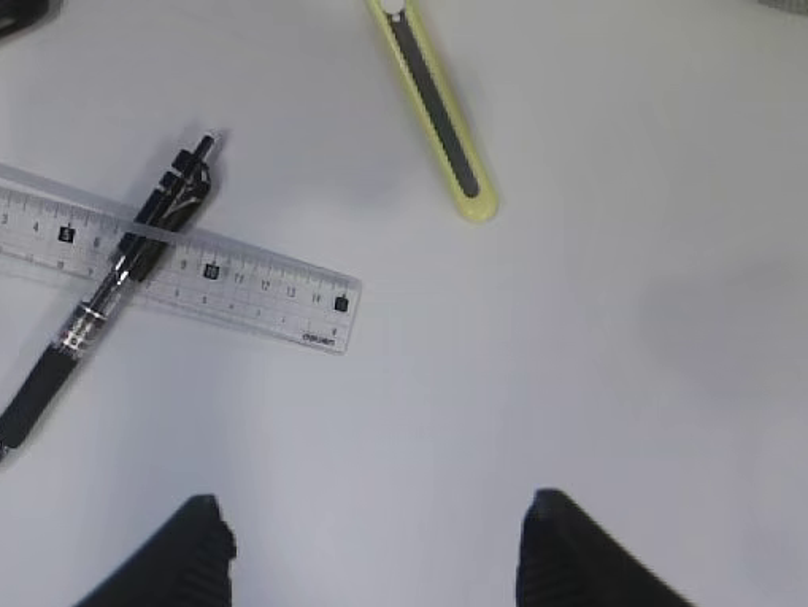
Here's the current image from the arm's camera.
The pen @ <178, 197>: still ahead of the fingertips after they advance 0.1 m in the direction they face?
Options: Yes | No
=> Yes
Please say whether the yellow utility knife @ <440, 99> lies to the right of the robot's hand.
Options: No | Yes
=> Yes
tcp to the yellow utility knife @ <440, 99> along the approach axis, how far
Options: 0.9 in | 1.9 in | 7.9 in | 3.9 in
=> 7.9 in
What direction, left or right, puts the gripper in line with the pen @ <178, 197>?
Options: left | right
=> left
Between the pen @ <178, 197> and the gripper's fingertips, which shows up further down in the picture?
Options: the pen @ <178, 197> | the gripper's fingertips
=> the gripper's fingertips
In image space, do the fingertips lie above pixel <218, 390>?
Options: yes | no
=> no
